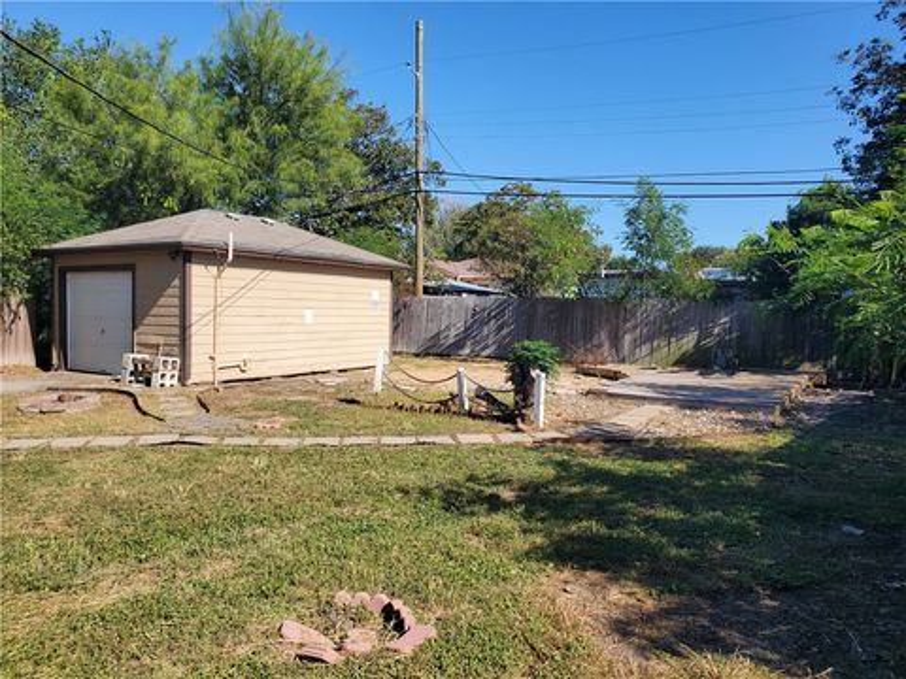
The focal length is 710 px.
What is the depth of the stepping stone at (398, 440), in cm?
756.2
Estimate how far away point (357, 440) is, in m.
7.54
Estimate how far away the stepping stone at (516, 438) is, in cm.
784.8
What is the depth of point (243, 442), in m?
7.46
